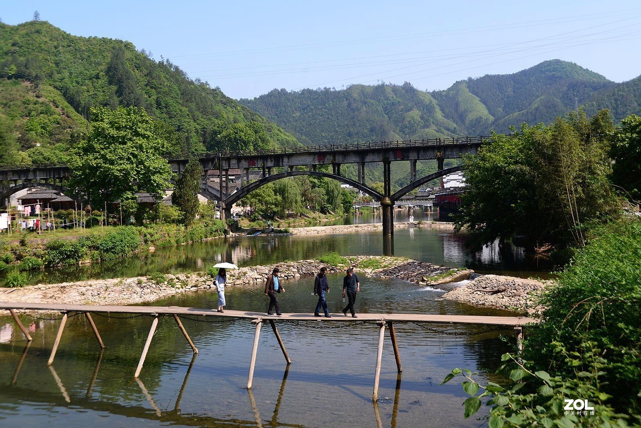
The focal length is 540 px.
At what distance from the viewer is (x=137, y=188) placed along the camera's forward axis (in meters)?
61.8

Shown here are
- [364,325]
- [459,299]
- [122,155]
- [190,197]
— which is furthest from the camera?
[190,197]

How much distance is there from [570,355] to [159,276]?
28.8m

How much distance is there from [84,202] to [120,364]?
169ft

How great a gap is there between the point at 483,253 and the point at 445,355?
32803 millimetres

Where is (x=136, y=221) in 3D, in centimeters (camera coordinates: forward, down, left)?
(6372, 89, 2183)

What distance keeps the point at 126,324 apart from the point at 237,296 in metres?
7.60

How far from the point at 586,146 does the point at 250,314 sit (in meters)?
29.6

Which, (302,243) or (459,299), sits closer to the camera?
(459,299)

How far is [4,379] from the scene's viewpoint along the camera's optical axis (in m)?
19.3

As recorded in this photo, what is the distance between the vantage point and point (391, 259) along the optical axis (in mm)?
44344

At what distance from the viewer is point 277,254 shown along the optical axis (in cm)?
5409

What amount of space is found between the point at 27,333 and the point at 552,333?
2207 cm

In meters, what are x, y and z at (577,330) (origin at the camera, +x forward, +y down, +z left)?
(11.46, 2.48, -5.49)

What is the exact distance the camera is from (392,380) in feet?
60.0

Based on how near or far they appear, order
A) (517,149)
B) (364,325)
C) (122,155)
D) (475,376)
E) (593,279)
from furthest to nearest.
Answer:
(122,155), (517,149), (364,325), (475,376), (593,279)

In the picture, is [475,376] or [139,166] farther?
[139,166]

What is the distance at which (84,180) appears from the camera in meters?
59.3

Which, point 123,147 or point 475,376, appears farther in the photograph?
point 123,147

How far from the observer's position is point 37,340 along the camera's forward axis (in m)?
24.1

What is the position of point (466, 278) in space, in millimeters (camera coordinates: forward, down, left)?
(36562, 4362, -9906)

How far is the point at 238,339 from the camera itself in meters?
23.6

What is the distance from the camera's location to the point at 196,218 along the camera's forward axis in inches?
2913
